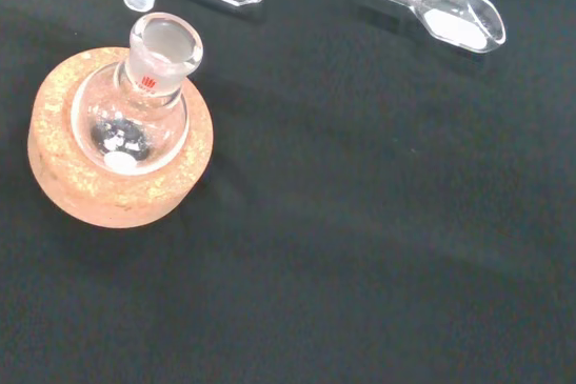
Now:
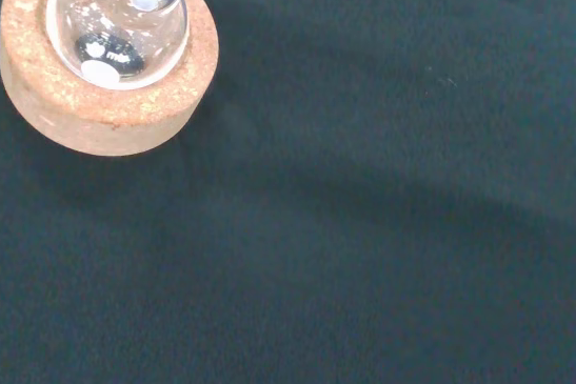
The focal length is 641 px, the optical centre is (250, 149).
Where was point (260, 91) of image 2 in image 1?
[248, 165]
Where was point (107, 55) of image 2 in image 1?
[123, 145]
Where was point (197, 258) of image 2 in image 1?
[194, 315]
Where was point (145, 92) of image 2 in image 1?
[152, 177]
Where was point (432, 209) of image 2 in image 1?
[396, 267]
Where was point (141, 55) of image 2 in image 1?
[150, 144]
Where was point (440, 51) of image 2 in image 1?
[405, 123]
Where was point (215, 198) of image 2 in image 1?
[209, 262]
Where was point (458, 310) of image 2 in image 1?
[417, 357]
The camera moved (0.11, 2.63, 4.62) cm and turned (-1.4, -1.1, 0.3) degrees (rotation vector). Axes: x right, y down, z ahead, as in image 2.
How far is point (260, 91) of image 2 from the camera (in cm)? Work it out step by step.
In image 1: (248, 165)
Lens distortion: small
With the camera's turn undone = (248, 165) rotated by (1.4, 1.1, -0.3) degrees = (260, 149)
Shift in y = 149 - 91 = 58 px
Pixels from centre = 149 - 149 = 0 px
Depth = (focal length * move down - pixels from centre * move ahead) / shift = (641 * 2.63 - 0 * 4.62) / 58 = (1685.83 - 0) / 58 = 1685.83 / 58 = 29.1 cm
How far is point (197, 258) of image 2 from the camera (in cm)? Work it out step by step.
In image 1: (194, 315)
Lens distortion: small
With the camera's turn undone = (194, 315) rotated by (1.4, 1.1, -0.3) degrees = (208, 298)
Shift in y = 298 - 258 = 40 px
Pixels from centre = 298 - 149 = 149 px
Depth = (focal length * move down - pixels from centre * move ahead) / shift = (641 * 2.63 - 149 * 4.62) / 40 = (1685.83 - 688.38) / 40 = 997.45 / 40 = 24.9 cm
